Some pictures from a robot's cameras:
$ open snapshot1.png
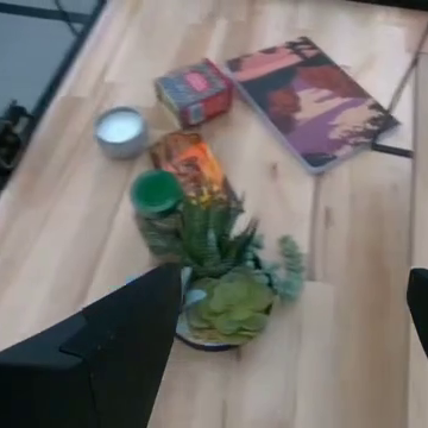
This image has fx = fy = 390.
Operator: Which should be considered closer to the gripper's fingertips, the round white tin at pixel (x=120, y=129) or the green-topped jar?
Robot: the green-topped jar
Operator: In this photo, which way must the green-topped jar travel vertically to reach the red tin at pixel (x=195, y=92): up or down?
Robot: up
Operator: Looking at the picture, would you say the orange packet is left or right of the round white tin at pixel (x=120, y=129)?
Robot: right
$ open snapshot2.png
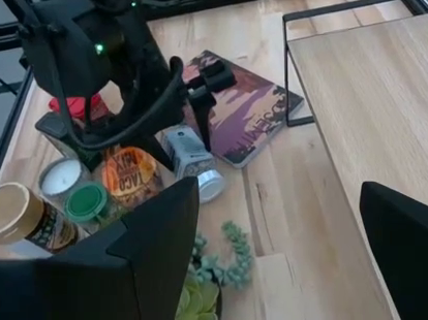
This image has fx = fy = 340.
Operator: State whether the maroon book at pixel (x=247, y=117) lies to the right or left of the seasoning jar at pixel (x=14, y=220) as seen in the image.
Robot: right
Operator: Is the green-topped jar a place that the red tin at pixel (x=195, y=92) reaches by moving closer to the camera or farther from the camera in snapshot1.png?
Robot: closer
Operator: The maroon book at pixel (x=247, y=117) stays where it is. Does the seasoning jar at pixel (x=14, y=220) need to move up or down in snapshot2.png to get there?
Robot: up
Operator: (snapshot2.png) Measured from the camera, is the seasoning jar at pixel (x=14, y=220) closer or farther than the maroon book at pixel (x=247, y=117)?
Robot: closer
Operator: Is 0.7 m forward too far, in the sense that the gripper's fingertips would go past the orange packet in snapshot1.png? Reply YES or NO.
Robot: YES
